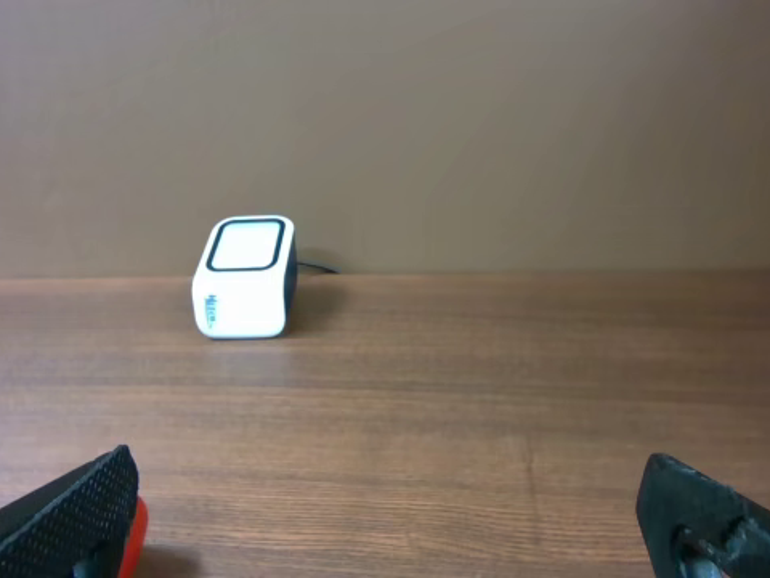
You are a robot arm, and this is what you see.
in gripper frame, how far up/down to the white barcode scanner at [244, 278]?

For the arm to point straight at the white barcode scanner at [244, 278], its up/down shift in the gripper's own frame is 12.6 cm down.

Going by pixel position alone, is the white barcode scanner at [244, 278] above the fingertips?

Yes.

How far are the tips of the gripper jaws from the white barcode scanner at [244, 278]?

Measured at the fingertips, my distance to the white barcode scanner at [244, 278] is 42.4 cm.

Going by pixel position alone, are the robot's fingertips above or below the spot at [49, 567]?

The robot's fingertips appear above the spot at [49, 567] in the image.

